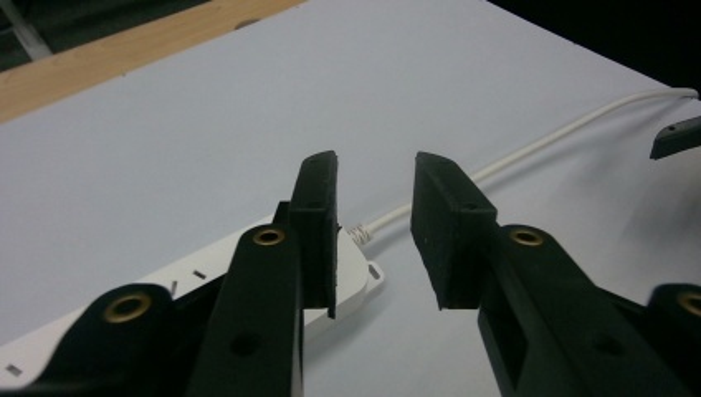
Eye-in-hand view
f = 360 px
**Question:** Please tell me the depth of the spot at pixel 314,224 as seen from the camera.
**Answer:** Around 3.2 in

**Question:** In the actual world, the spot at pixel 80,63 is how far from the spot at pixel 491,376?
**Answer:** Around 17.7 in

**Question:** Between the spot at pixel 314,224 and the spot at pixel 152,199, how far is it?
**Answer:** Around 8.4 in

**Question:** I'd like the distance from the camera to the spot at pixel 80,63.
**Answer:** Around 14.0 in

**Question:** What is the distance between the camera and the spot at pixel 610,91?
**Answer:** Around 14.0 in

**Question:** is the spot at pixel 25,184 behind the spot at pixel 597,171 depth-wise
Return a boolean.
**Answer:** False

